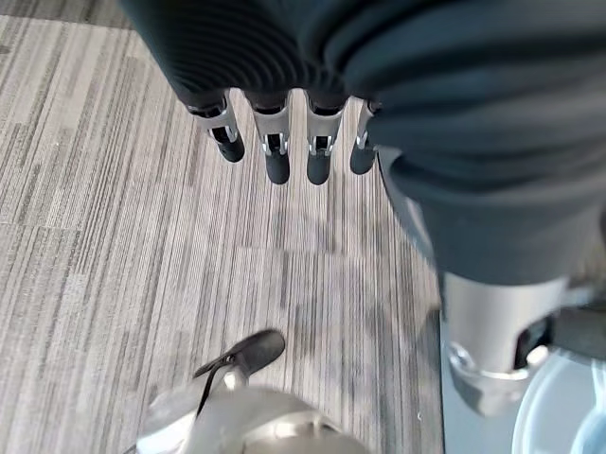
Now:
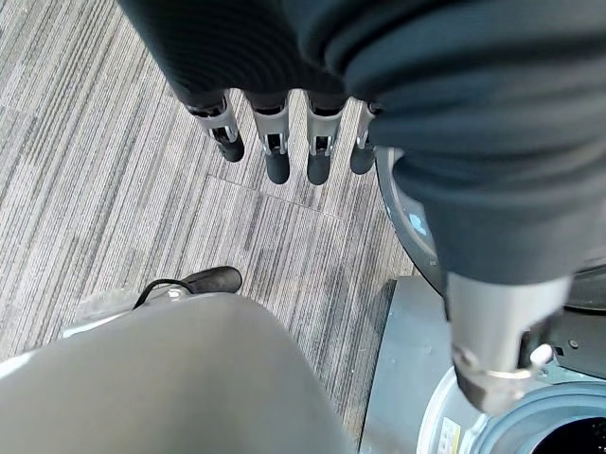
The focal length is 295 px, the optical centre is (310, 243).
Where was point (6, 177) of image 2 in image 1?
[58, 289]
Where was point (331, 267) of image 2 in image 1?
[369, 307]
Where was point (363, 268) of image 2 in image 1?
[401, 302]
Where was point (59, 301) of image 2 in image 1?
[118, 397]
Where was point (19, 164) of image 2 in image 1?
[69, 275]
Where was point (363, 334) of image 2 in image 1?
[419, 373]
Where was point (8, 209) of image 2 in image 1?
[64, 318]
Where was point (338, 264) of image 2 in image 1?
[375, 303]
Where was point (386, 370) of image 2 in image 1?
[455, 406]
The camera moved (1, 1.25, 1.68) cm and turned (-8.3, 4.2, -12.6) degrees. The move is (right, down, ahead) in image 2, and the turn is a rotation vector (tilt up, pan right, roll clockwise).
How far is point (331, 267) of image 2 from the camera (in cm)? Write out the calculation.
Match in image 1: (369, 307)
Lens distortion: small
With the camera's turn undone = (369, 307) rotated by (8.3, -4.2, 12.6) degrees = (336, 272)
Parallax in x = 336 − 331 = 5 px, too small to triangulate
Depth ≈ 63.4 cm
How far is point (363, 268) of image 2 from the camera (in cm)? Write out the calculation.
Match in image 1: (401, 302)
Lens distortion: small
With the camera's turn undone = (401, 302) rotated by (8.3, -4.2, 12.6) degrees = (366, 273)
Parallax in y = 273 − 268 = 5 px, too small to triangulate
Depth ≈ 65.3 cm
